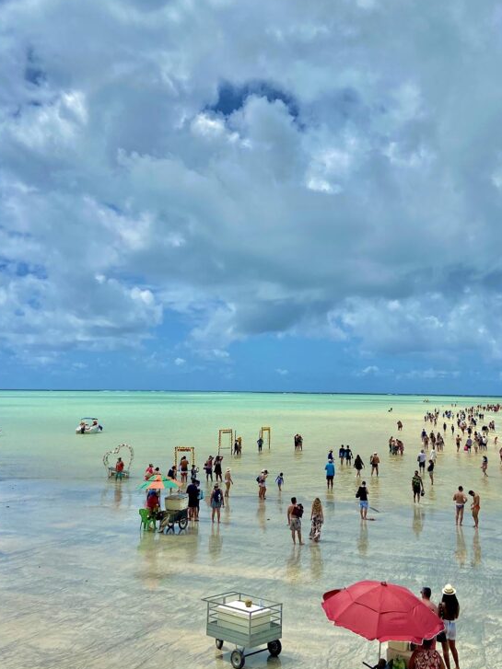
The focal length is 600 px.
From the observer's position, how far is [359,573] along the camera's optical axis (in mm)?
15565

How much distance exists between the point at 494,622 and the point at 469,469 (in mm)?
27479

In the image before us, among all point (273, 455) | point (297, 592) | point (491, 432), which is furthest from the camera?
point (491, 432)

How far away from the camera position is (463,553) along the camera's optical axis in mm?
17676

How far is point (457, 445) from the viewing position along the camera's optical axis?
51506 mm

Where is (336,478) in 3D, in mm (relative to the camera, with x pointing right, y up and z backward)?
(4731, -8007, -33156)

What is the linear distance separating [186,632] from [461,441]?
51.6m

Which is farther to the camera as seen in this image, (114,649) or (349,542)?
(349,542)

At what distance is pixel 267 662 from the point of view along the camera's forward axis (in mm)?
10613

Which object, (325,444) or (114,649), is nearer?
(114,649)

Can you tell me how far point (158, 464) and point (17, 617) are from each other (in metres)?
25.0

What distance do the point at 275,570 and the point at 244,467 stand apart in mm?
22017

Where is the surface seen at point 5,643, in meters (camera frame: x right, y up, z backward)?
(-4.52, -5.73, -11.28)

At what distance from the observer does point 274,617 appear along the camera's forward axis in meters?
11.2

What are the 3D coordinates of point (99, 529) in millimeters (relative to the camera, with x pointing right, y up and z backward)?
(-5140, -6690, -20694)

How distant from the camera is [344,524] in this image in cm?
2160

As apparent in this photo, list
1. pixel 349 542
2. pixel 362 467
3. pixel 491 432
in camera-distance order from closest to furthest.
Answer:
1. pixel 349 542
2. pixel 362 467
3. pixel 491 432

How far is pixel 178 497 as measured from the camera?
20770mm

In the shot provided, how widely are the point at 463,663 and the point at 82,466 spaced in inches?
1204

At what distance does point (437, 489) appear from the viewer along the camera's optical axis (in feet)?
99.0

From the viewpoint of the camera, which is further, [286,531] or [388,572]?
[286,531]

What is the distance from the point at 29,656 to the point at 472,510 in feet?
54.7

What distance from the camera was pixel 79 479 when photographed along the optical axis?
3220 centimetres
